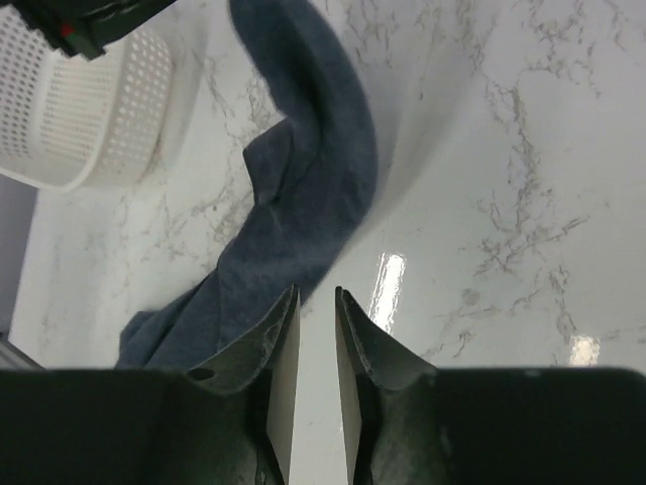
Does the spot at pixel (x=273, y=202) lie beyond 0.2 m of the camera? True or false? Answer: true
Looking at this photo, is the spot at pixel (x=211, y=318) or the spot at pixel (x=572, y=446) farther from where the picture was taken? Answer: the spot at pixel (x=211, y=318)
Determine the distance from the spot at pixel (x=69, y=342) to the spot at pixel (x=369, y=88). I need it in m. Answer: 0.53 m
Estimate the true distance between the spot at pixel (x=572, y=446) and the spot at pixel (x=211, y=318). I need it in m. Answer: 0.40 m
